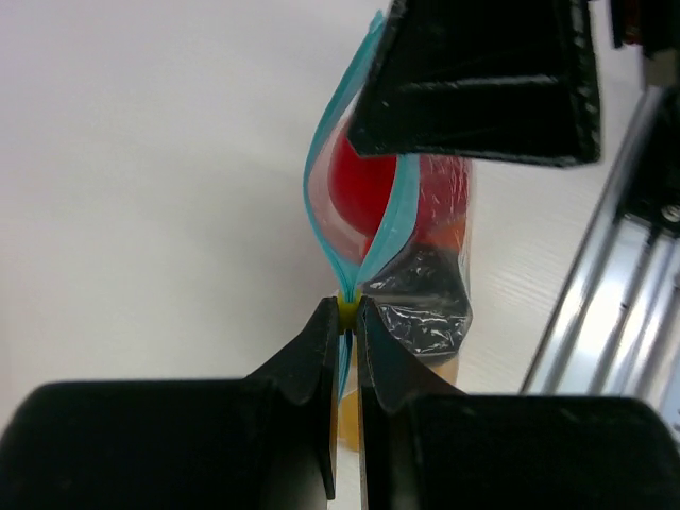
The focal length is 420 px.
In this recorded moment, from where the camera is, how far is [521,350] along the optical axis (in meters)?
0.31

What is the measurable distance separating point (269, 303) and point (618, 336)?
0.27m

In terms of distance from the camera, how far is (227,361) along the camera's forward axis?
1.030 ft

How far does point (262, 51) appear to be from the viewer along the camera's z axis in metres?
0.37

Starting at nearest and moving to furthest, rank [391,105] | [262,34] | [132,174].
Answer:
[391,105] < [132,174] < [262,34]

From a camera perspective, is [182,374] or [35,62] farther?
[35,62]

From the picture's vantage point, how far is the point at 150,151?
0.35 m

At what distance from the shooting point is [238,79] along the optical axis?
364 millimetres

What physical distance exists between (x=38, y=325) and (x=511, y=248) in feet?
1.24

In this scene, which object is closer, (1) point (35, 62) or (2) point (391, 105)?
(2) point (391, 105)

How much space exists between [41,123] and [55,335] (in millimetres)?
186

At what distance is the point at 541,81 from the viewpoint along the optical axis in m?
0.09

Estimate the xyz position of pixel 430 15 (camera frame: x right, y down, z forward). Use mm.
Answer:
(20, -57, 98)

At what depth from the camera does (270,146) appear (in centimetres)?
35.0

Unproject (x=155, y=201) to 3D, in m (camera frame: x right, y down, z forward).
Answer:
(-0.157, -0.045, 0.342)

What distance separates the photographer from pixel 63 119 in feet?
1.18

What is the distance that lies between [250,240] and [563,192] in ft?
0.84
